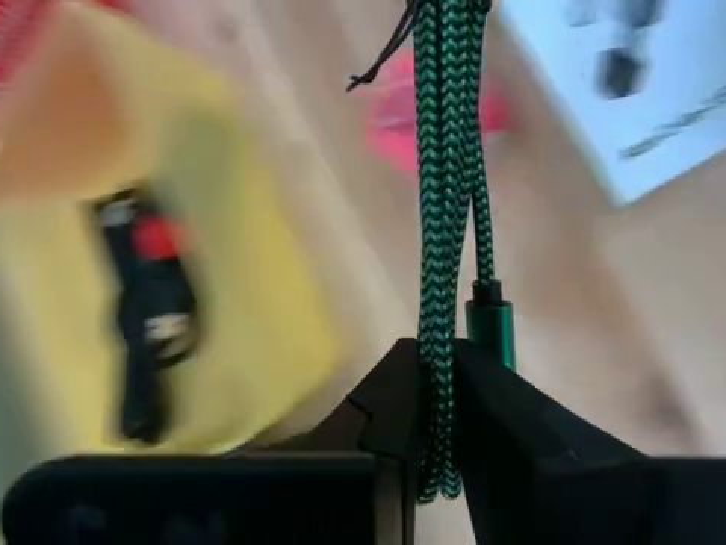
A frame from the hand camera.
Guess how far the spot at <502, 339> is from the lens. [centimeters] I'd say 10.3 centimeters.
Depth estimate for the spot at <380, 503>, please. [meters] The spot at <380, 503> sits about 0.035 meters away.
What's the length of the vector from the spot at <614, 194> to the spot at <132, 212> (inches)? roughly 9.1 inches
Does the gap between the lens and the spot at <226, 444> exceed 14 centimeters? yep
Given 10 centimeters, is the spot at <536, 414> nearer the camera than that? yep
